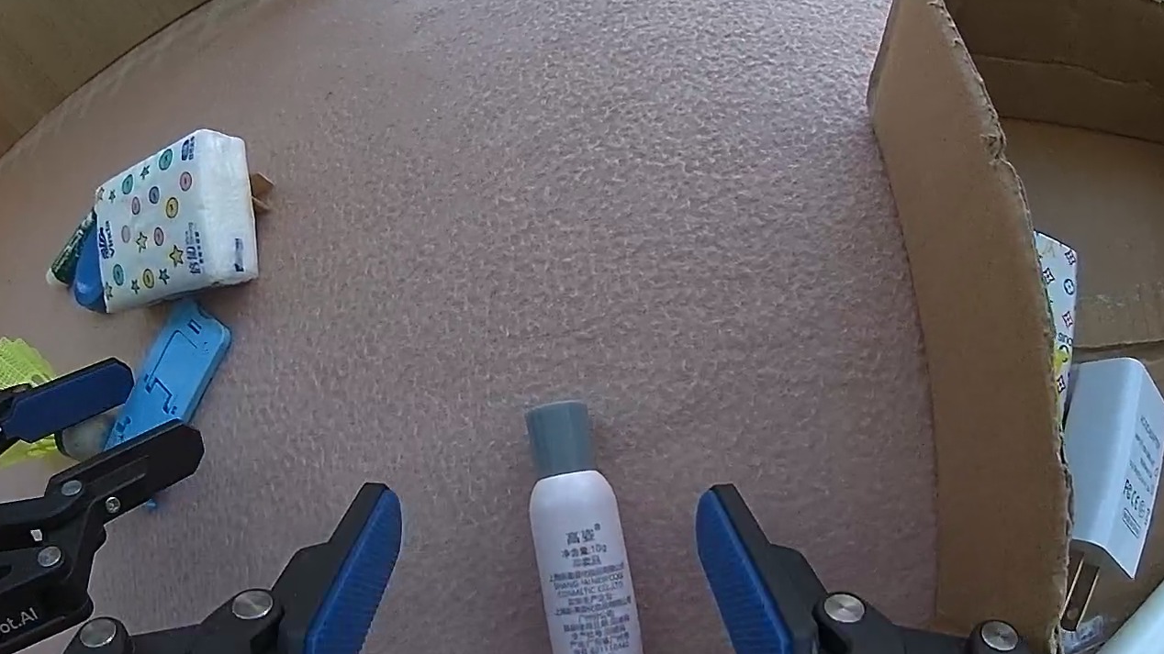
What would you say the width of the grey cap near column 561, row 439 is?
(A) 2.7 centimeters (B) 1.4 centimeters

B

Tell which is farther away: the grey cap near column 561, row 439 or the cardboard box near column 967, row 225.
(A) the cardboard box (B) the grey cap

B

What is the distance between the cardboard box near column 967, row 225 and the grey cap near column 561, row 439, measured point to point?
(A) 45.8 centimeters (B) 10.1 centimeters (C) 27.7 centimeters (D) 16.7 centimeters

B

